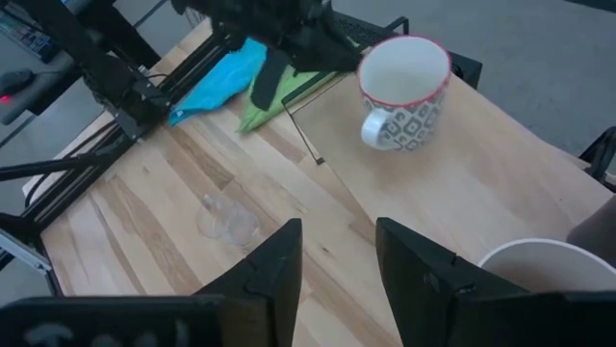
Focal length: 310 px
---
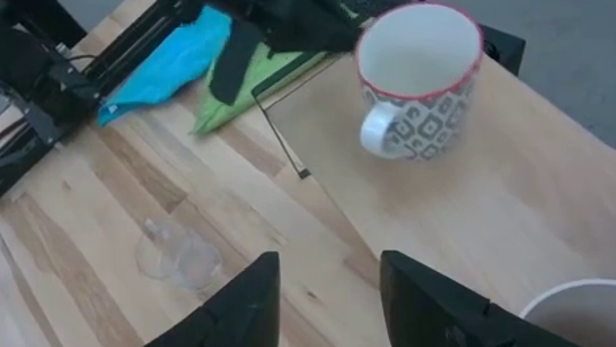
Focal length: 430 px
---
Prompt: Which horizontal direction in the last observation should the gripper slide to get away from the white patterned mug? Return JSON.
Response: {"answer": "left"}

